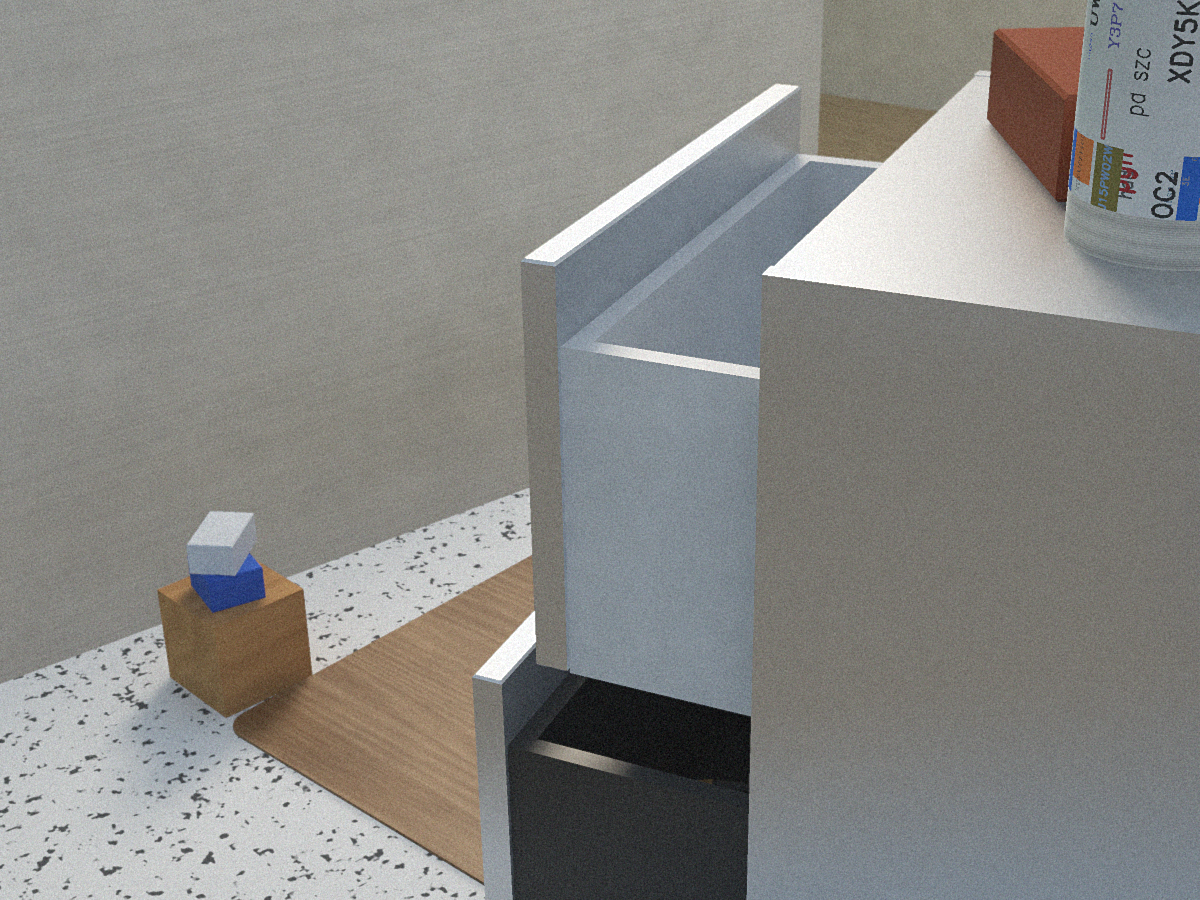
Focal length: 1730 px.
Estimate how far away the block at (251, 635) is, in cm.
92.5
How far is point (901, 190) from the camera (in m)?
0.566
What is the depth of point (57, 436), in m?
1.085
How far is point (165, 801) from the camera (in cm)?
82.0
